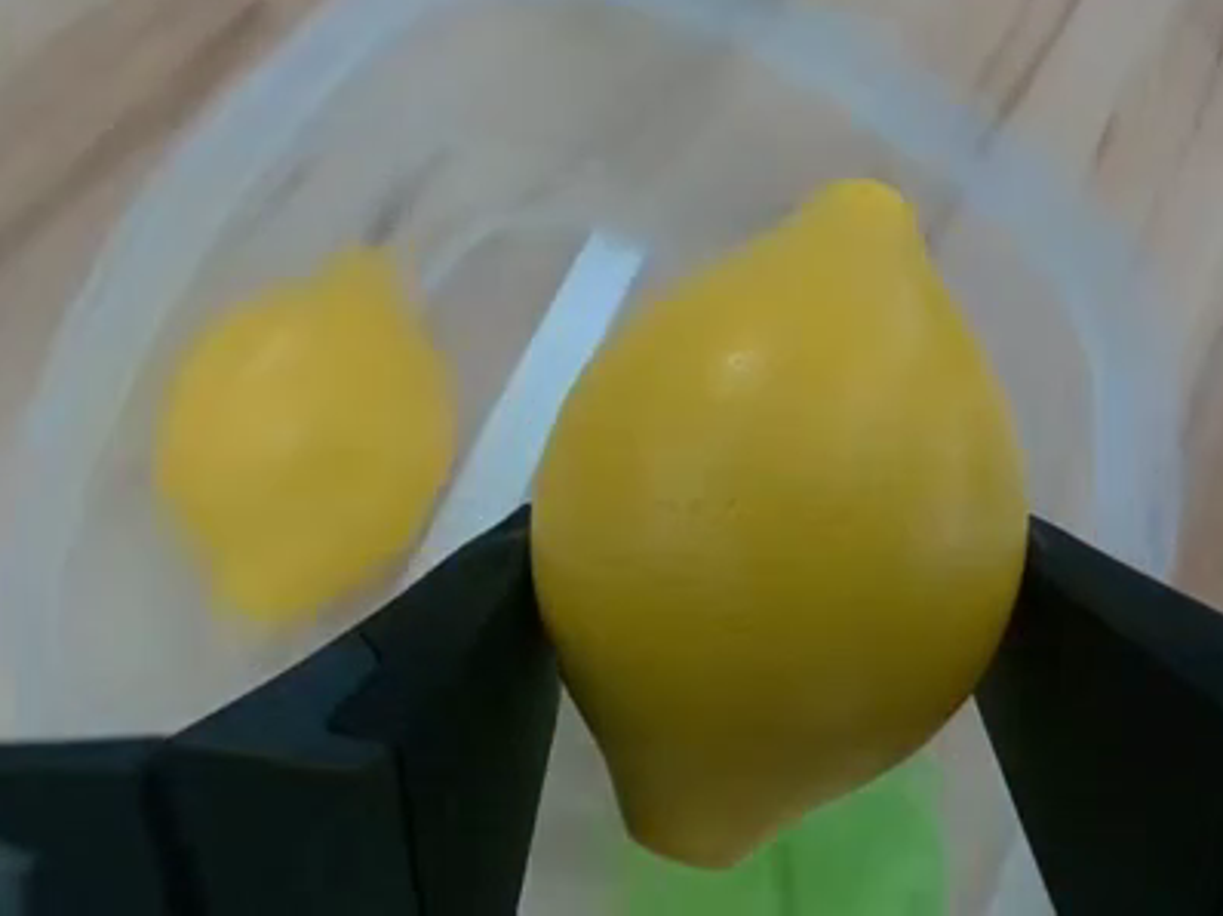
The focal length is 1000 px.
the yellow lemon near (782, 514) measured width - 1.6 inches.
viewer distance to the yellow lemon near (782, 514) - 2.9 inches.
